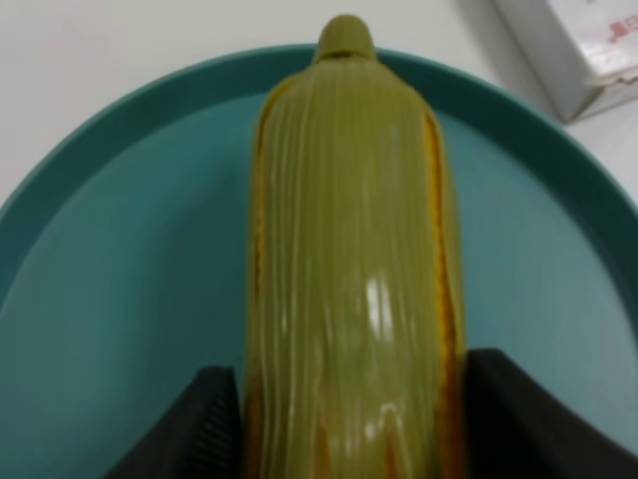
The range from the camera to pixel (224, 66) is 0.187 meters.
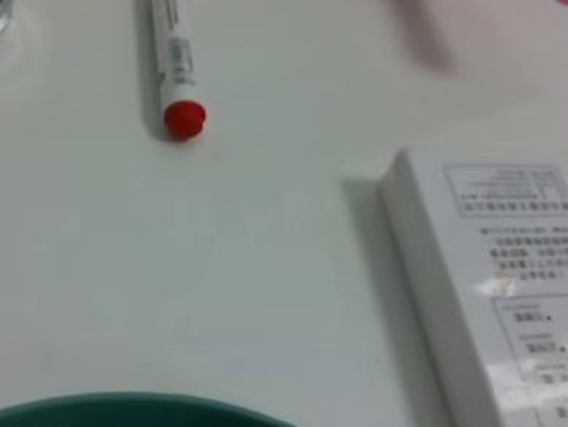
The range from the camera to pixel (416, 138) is 0.372 meters.
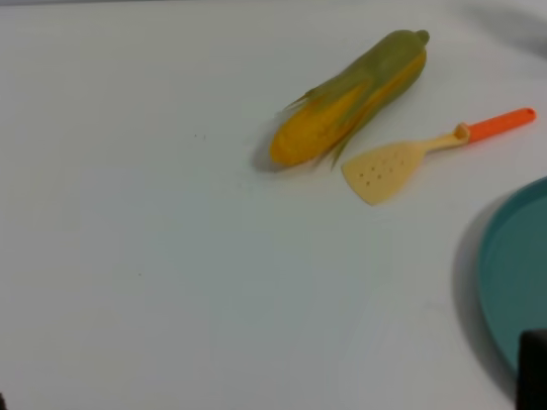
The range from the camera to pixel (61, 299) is 0.414 meters.
